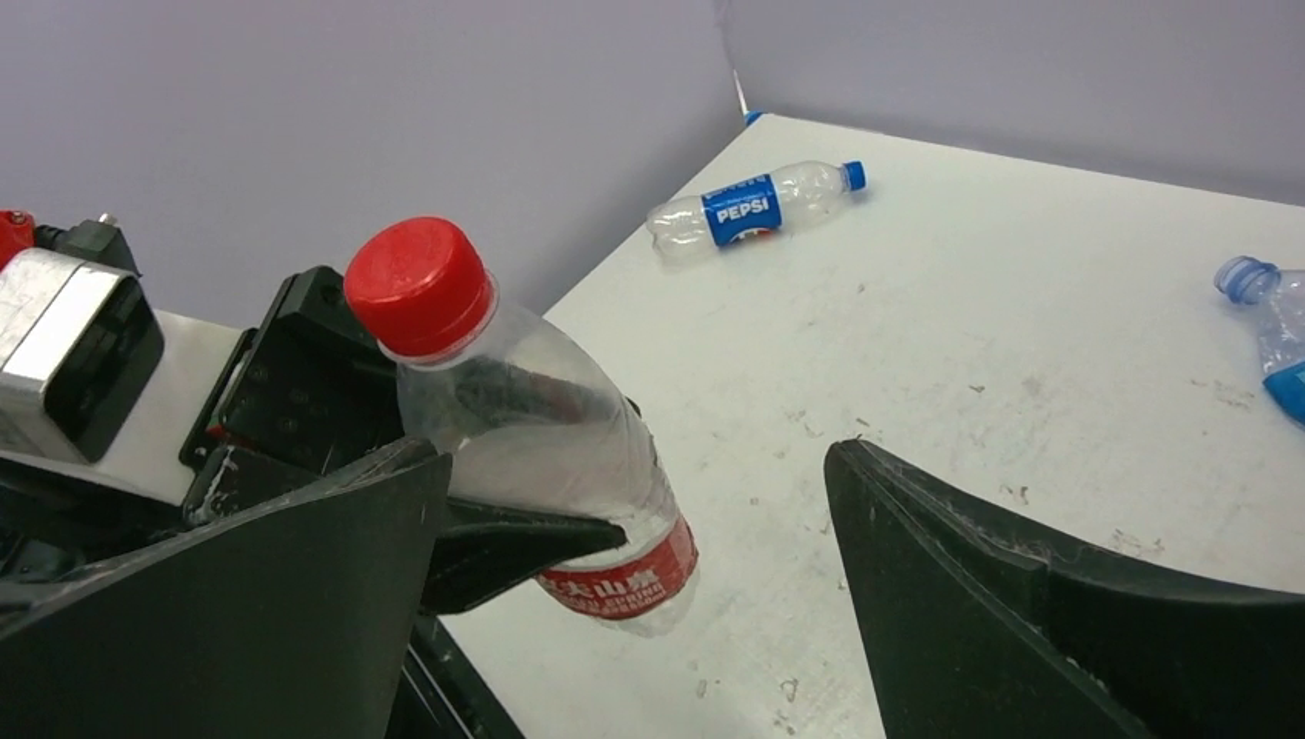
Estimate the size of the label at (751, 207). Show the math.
Real size ≈ 7.4 cm
Edges: (709, 222), (777, 199)
Apparent size = √((777 - 709)² + (222 - 199)²) = 72 px
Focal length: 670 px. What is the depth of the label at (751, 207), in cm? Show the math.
Distance = focal length × real size / apparent size = 670 × 7.4 / 72 = 68.9 cm
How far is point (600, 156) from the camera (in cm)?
80.3
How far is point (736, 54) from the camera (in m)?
0.87
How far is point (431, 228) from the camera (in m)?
0.16
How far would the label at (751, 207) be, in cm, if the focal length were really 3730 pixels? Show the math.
Distance = focal length × real size / apparent size = 3730 × 7.4 / 72 = 383.4 cm
